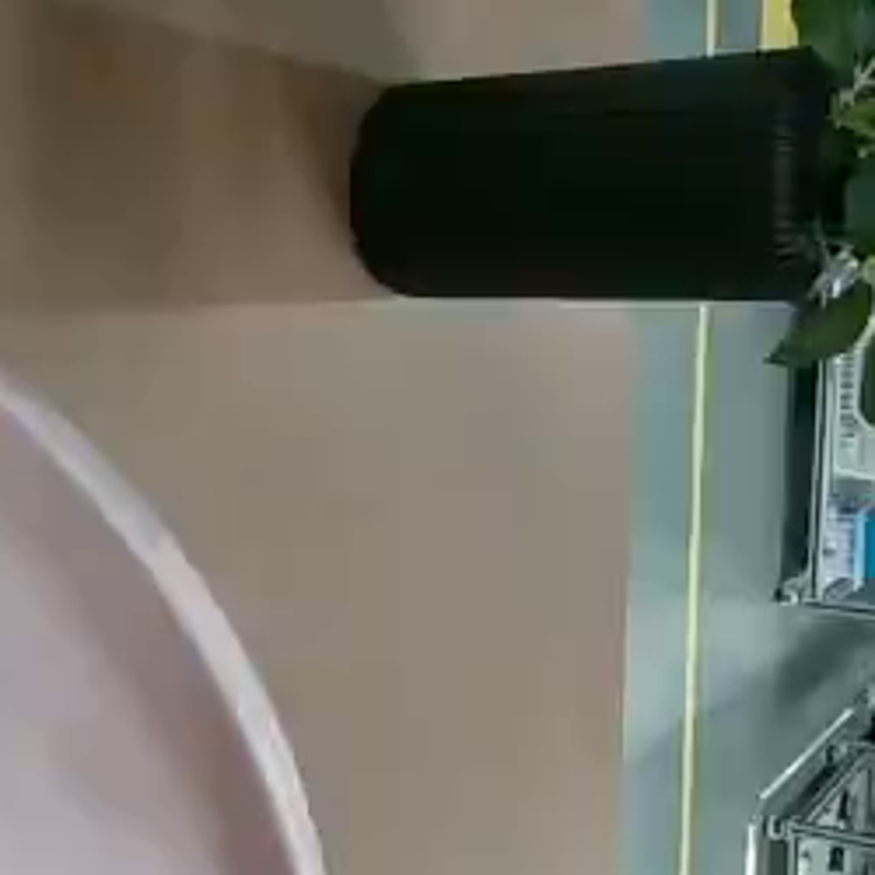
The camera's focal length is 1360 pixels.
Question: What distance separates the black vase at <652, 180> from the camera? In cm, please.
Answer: 50.9 cm

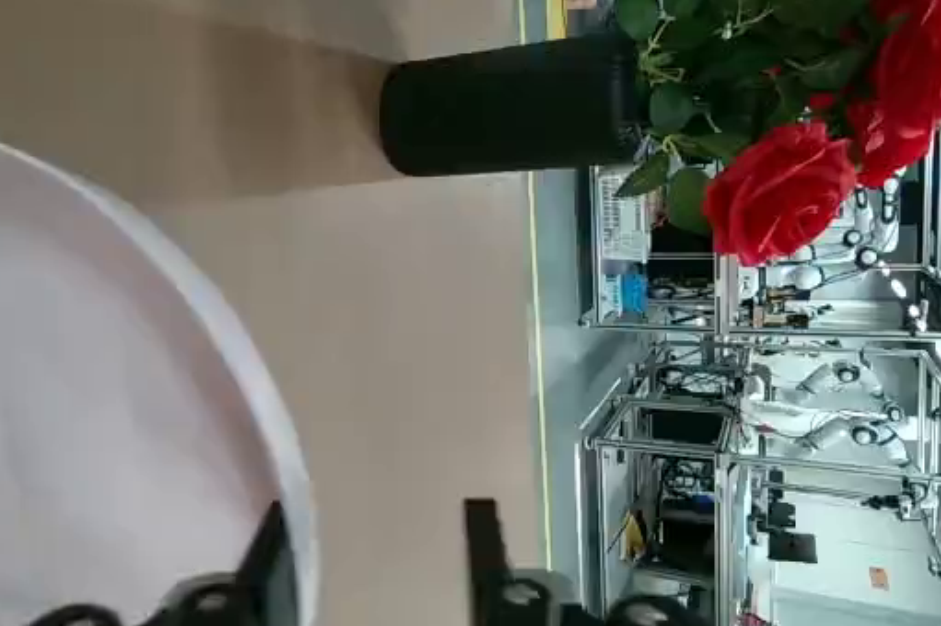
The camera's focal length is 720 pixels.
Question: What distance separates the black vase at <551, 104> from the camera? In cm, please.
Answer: 49.9 cm

